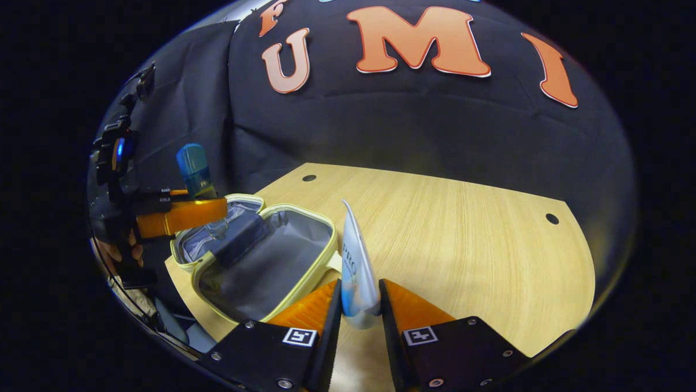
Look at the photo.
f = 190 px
Guess how far the light wooden table at (x=460, y=237) is from the lens. Report lengths in cm.
Answer: 34.2
Guess how far the suitcase at (x=263, y=259) is from the lens. Report lengths in cm.
Answer: 34.7
Guess how far pixel (x=450, y=163) is from the lens. Report lengths in cm.
Answer: 50.9
Guess how far pixel (x=443, y=290) is from the lens. Report lengths in cm.
Answer: 24.9
Guess how far pixel (x=441, y=294) is from the lens. Report lengths in cm.
Answer: 24.4
Guess how far pixel (x=267, y=187) is from the lens. Report lengths in cm.
Answer: 69.7
distance camera pixel (x=461, y=326)
Report lengths in cm.
Answer: 5.5
Which object has the greater depth, pixel (x=332, y=141) or pixel (x=348, y=314)?
Answer: pixel (x=332, y=141)
